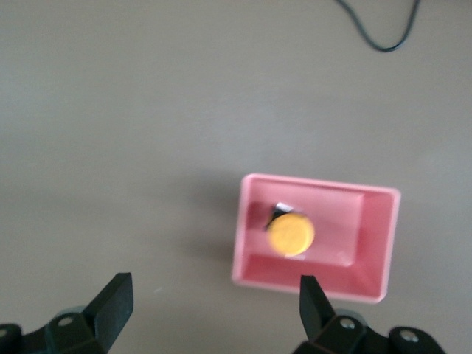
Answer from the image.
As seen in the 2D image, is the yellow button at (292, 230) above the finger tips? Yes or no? Yes.
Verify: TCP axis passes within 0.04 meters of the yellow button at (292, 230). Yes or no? no
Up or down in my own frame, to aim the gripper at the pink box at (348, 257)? Shift down.
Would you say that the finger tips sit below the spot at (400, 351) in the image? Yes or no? No.
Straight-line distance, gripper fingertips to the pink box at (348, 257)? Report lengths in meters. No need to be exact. About 0.23 meters.
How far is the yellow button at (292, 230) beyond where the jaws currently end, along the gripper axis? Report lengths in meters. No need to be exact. Still 0.10 meters.
